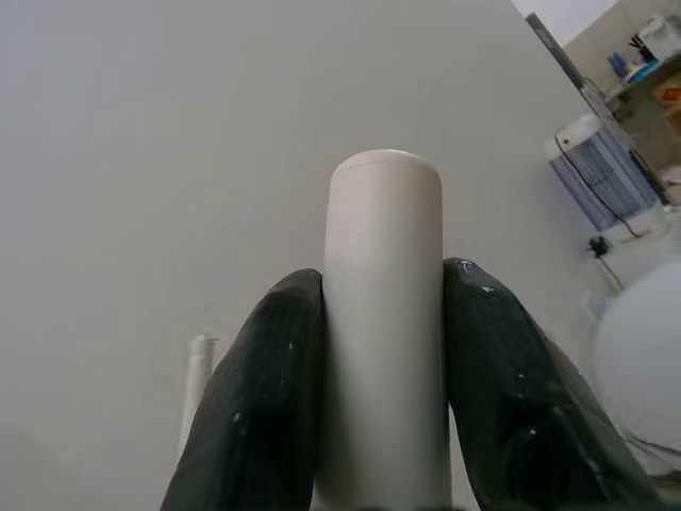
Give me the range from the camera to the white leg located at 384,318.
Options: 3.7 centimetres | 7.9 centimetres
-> 7.9 centimetres
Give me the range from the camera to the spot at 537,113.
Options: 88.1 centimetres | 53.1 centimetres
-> 88.1 centimetres
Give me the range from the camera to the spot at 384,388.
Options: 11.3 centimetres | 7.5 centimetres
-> 7.5 centimetres
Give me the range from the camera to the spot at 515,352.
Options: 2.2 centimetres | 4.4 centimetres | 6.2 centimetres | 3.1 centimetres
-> 6.2 centimetres
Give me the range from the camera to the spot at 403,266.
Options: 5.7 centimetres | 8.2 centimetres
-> 8.2 centimetres
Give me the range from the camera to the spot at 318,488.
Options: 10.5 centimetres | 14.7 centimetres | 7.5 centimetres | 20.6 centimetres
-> 7.5 centimetres
